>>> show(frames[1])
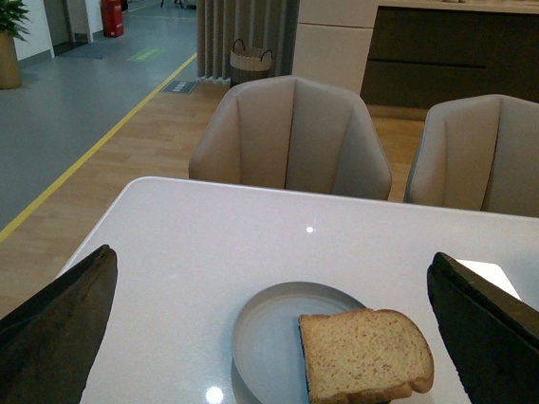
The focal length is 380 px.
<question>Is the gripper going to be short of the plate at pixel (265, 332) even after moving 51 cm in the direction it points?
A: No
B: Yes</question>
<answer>A</answer>
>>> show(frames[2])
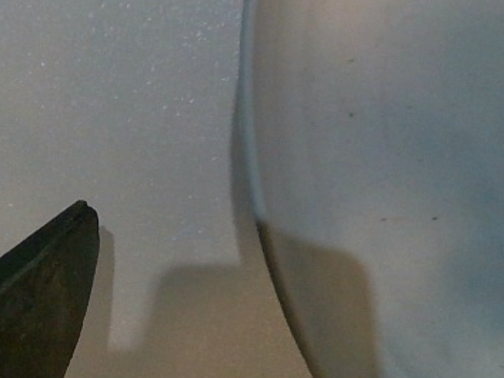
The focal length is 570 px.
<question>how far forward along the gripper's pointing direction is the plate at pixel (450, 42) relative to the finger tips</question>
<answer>2.6 cm</answer>
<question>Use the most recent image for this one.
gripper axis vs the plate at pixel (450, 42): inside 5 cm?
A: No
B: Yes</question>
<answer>B</answer>
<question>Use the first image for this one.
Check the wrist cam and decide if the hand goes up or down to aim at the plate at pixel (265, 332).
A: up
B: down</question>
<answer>B</answer>
